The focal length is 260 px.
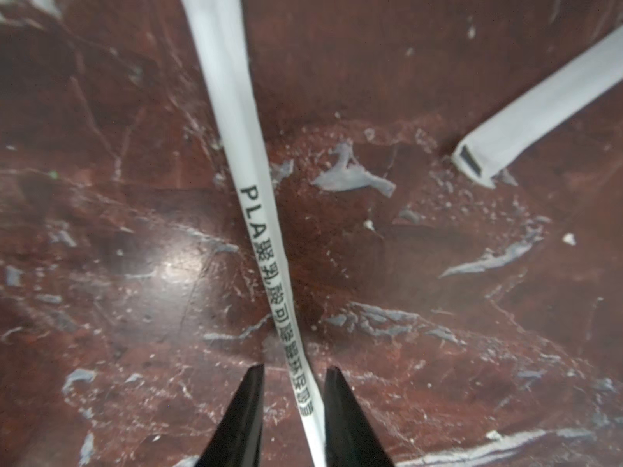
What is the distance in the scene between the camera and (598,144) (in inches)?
3.60

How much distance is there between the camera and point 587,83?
0.083 meters

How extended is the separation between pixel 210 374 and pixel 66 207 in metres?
0.075

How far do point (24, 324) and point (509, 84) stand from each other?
17.3 cm

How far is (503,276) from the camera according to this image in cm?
10.5

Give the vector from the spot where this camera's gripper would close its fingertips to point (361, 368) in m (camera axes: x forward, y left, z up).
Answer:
(0.017, -0.027, -0.003)

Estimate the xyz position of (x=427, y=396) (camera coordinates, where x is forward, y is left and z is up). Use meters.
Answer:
(0.124, -0.052, -0.069)

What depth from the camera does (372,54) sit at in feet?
0.237

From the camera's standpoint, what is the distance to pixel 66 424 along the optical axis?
0.337 feet

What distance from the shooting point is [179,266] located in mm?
85

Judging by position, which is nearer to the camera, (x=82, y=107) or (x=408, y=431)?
(x=82, y=107)

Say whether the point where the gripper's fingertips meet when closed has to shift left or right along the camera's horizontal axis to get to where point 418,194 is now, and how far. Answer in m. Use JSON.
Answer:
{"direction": "right", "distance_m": 0.041}

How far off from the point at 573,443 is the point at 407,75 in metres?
0.199

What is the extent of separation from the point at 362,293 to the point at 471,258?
4.1 cm

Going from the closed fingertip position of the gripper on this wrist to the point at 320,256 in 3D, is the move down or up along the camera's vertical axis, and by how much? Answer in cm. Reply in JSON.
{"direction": "up", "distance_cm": 4.2}

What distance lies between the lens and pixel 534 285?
109 mm

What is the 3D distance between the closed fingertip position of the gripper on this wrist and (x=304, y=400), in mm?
26

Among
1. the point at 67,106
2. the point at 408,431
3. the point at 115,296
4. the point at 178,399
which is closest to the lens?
the point at 67,106

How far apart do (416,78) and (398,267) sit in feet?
0.185

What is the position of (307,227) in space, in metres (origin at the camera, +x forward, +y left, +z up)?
(0.087, 0.002, 0.002)

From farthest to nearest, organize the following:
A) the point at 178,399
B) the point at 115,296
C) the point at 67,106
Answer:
the point at 178,399
the point at 115,296
the point at 67,106

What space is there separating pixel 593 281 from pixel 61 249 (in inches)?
7.64

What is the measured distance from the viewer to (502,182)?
91 millimetres

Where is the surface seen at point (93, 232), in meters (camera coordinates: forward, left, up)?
(0.077, 0.069, 0.000)

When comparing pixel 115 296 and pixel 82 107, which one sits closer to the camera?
pixel 82 107

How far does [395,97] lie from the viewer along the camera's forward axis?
7.7 cm

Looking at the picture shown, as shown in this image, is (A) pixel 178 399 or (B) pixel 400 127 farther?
(A) pixel 178 399
